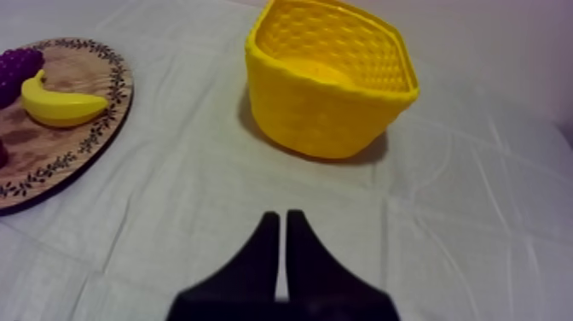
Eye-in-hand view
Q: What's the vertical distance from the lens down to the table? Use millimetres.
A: 259
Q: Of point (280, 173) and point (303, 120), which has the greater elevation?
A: point (303, 120)
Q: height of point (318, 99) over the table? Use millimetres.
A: 86
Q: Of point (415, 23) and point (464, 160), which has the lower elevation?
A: point (464, 160)
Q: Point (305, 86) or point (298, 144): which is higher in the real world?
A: point (305, 86)
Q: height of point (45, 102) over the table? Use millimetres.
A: 35
